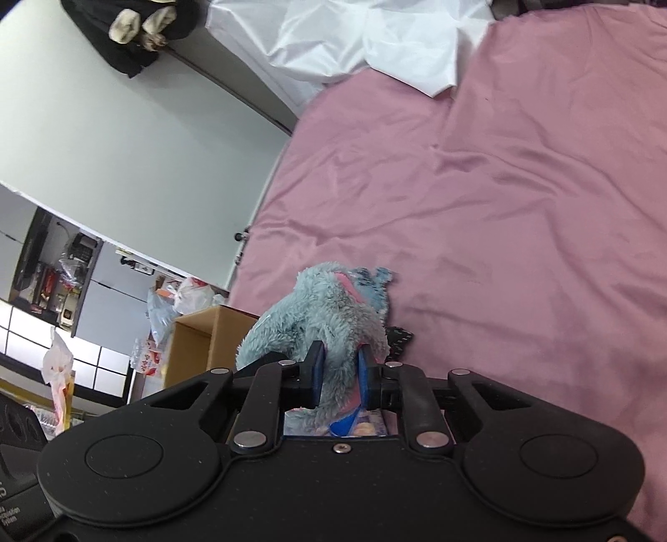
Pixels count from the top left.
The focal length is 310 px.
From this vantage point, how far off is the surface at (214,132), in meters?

1.326

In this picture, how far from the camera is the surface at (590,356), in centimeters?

14.1

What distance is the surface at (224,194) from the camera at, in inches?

55.8

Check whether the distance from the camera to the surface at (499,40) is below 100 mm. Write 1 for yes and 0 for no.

0

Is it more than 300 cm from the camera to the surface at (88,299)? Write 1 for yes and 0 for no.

0

